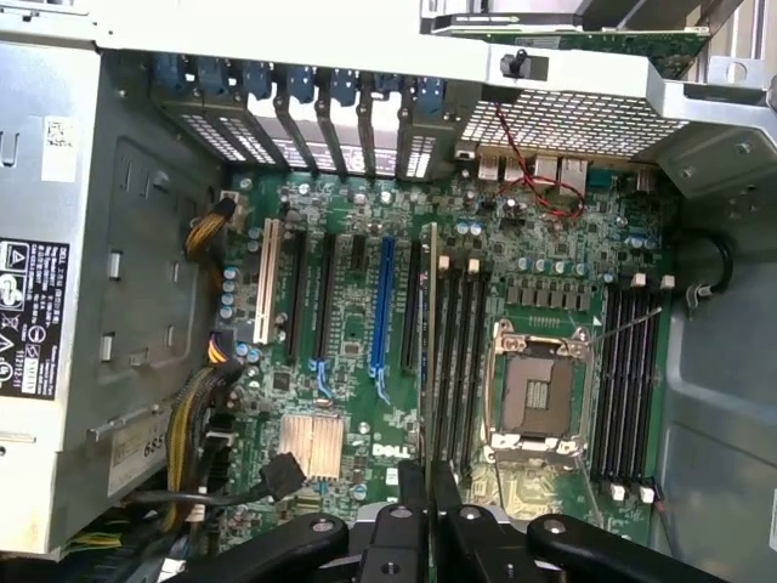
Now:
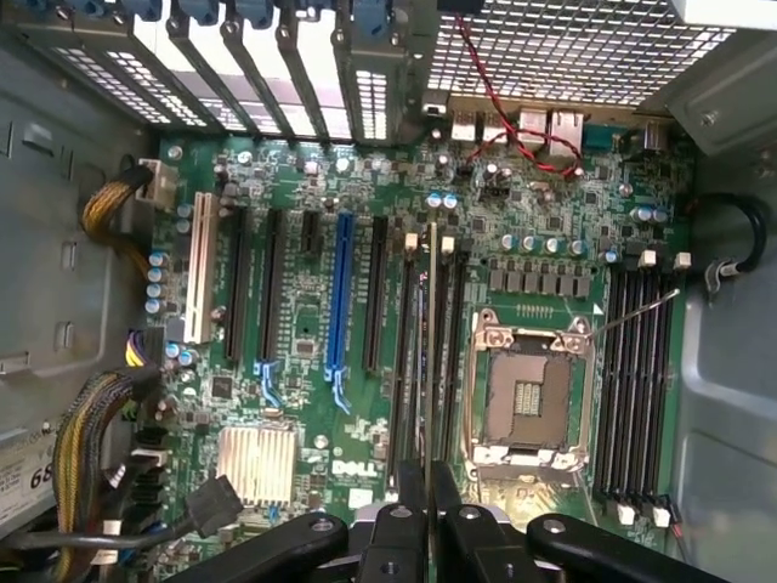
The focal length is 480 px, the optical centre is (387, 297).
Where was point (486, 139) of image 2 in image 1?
[506, 178]
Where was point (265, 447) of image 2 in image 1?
[318, 432]
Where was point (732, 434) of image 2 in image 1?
[704, 425]
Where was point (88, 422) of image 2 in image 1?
[194, 404]
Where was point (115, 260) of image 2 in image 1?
[199, 274]
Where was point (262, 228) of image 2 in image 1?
[318, 249]
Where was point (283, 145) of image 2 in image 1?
[336, 179]
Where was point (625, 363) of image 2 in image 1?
[619, 367]
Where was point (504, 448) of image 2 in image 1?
[517, 436]
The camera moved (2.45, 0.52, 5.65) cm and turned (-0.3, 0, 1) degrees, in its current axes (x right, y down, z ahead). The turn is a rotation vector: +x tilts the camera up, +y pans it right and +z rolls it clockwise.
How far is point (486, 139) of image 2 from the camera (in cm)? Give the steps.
Match in image 1: (506, 178)
Lens distortion: small
Without the rotation = (506, 178) rotated by (0.3, 0, -1) degrees = (504, 173)
Shift in y = 173 - 139 = 34 px
Pixels from centre = 173 - 297 = -124 px
Depth = (focal length × move down - pixels from centre × move ahead) / shift = (480 × 0.52 - (-124) × 5.65) / 34 = (249.6 - (-700.6)) / 34 = 950.2 / 34 = 27.9 cm
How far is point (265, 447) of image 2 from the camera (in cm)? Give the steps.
Match in image 1: (318, 432)
Lens distortion: small
Without the rotation = (318, 432) rotated by (0.3, 0, -1) degrees = (320, 430)
Shift in x = 320 - 265 = 55 px
Pixels from centre = 320 - 387 = -67 px
Depth = (focal length × move right - pixels from centre × move ahead) / shift = (480 × 2.45 - (-67) × 5.65) / 55 = (1176 - (-378.55)) / 55 = 1554.55 / 55 = 28.3 cm
